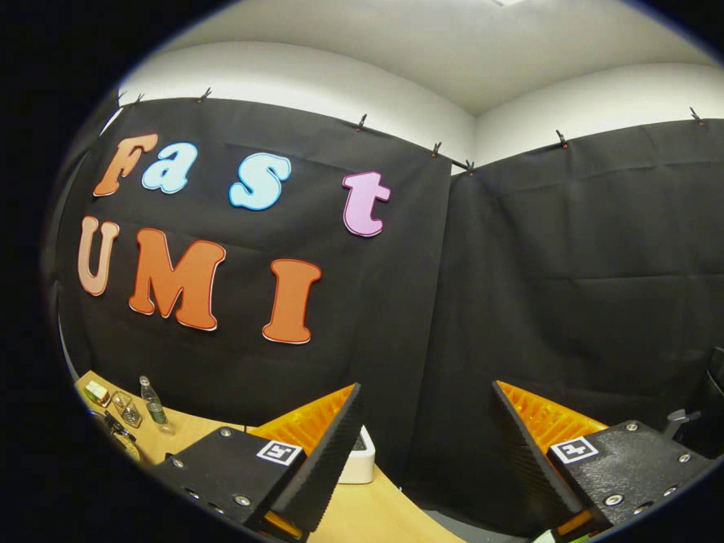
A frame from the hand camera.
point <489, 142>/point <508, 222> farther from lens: point <489, 142>
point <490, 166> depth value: 86.7 cm
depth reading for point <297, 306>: 79.3 cm
